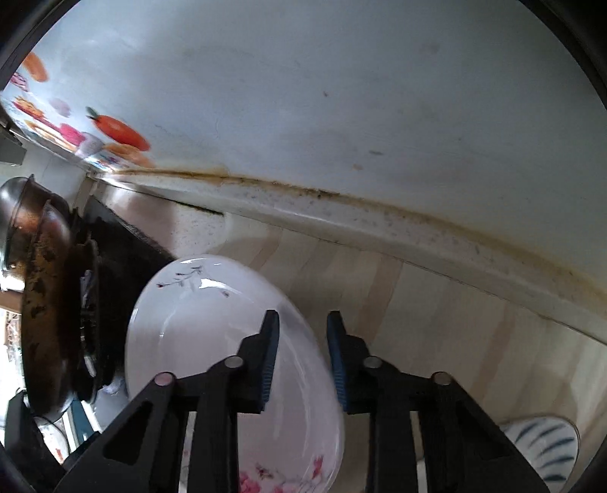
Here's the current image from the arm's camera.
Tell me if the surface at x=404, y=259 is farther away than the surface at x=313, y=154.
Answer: Yes.
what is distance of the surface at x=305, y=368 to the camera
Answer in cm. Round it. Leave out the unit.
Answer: 10
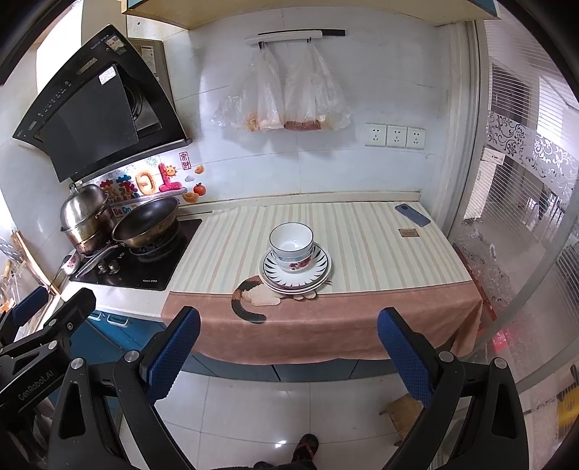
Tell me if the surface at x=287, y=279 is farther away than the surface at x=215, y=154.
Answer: No.
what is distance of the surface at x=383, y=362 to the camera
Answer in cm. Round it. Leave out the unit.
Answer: 75
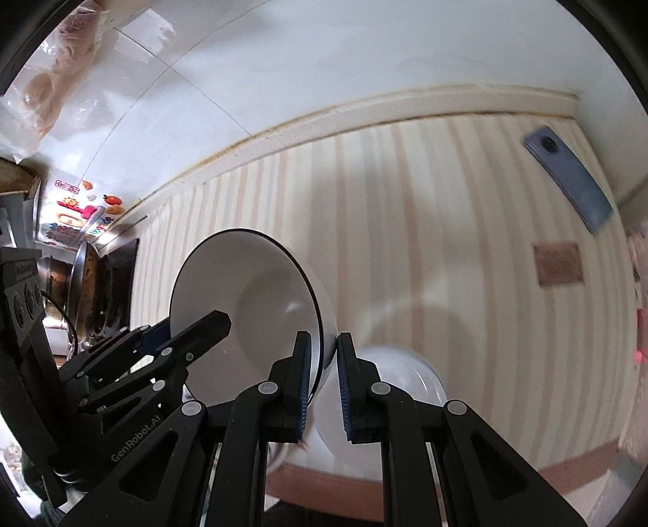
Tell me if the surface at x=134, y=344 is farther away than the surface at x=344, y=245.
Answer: No.
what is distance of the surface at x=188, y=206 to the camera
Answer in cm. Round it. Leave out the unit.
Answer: 42
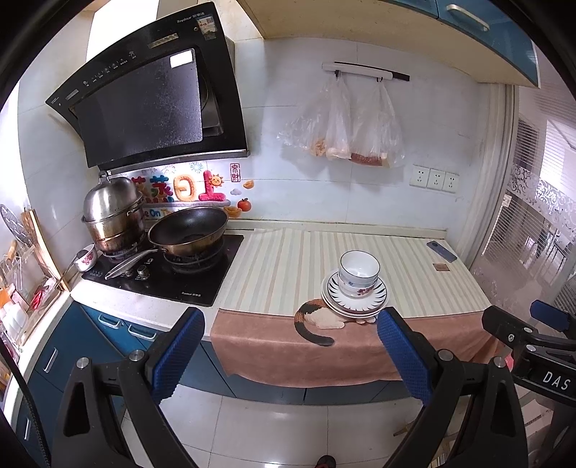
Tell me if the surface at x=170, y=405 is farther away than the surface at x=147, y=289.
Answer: Yes.
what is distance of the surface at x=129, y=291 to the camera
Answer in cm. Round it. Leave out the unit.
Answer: 59
